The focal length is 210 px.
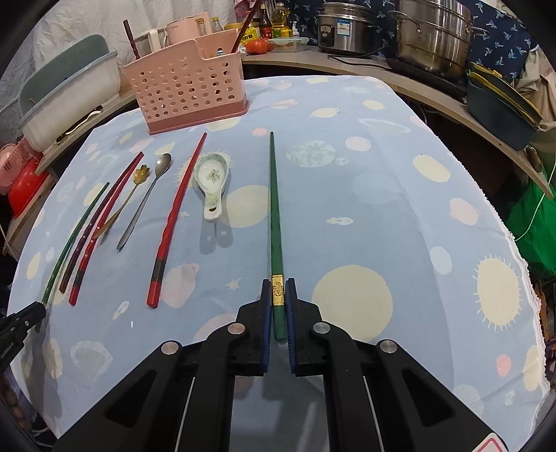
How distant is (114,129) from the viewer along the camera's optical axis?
14.01 inches

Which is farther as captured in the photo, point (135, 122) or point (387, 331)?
point (135, 122)

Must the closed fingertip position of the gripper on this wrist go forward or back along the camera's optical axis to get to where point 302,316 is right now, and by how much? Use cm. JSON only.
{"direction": "back", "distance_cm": 4.7}

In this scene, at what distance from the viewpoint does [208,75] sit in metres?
0.239

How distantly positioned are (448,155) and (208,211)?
0.942 feet

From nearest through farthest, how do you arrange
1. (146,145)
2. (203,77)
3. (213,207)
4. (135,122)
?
(213,207) < (203,77) < (146,145) < (135,122)

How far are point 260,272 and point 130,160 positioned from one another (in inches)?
11.52

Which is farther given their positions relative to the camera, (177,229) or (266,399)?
(177,229)

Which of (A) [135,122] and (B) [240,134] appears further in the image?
(A) [135,122]

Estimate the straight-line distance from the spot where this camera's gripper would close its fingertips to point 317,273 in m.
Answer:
0.028

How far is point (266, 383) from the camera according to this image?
10.1 centimetres

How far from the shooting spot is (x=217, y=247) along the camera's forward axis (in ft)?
0.534

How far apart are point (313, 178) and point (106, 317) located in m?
0.227

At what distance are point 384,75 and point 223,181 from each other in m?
0.566

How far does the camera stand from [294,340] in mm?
70

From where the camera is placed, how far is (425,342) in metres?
0.099

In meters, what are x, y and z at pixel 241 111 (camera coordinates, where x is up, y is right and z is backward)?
(0.196, -0.061, -0.302)

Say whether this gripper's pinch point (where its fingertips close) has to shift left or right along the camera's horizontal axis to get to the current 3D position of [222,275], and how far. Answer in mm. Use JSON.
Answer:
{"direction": "left", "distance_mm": 42}

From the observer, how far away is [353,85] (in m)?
0.329

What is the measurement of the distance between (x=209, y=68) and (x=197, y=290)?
0.294m

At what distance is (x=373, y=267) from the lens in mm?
136

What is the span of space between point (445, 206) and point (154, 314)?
263 mm

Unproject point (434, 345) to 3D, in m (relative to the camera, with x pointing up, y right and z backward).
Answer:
(-0.070, 0.097, -0.096)

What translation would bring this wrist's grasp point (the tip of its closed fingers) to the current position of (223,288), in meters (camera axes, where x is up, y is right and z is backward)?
(-0.001, -0.040, -0.012)

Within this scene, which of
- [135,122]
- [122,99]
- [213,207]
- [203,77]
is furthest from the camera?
[122,99]

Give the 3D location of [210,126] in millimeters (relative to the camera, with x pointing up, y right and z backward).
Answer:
(162, -105, -286)

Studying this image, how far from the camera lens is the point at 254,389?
0.099 metres
